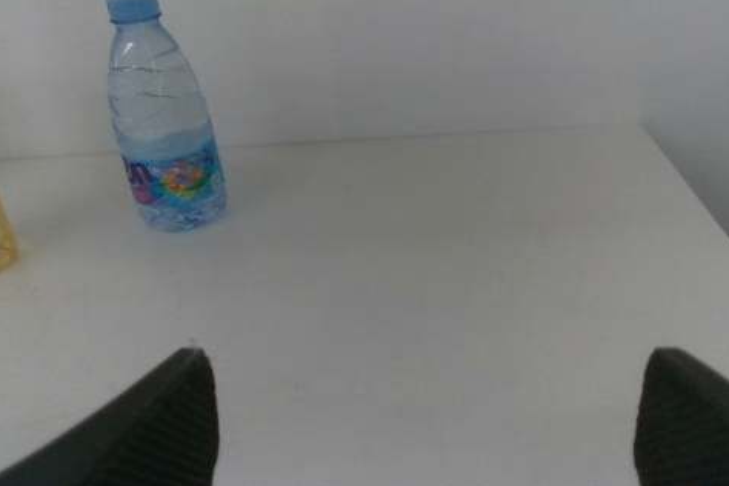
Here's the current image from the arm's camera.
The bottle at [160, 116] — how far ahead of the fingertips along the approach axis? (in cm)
Roughly 36.9cm.
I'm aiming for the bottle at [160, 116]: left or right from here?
For the bottle at [160, 116], it's left.
